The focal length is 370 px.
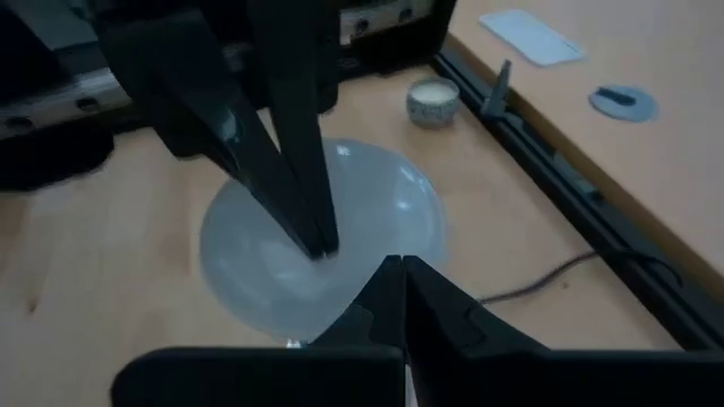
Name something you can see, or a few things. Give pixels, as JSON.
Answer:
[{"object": "pale dome", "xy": [375, 216]}]

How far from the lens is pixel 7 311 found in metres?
0.31

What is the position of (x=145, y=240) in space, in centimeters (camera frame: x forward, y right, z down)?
(35.2, -21.1, 3.4)

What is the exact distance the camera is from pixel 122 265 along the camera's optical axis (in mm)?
334

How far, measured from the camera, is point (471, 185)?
36.8cm

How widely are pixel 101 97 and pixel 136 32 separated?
0.123ft

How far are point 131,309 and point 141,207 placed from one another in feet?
0.39

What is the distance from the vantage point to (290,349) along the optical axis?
3.6 cm

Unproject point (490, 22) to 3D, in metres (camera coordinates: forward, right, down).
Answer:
(0.600, 0.205, -0.300)

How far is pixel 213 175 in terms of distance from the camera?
40.5 centimetres

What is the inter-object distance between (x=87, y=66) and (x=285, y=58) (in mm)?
68

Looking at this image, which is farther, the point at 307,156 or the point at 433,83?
the point at 433,83

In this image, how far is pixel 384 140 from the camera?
16.68 inches

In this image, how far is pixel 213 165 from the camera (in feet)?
1.37

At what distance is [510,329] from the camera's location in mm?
64

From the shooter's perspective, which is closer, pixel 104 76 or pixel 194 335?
pixel 104 76

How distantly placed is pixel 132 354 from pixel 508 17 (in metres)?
0.68
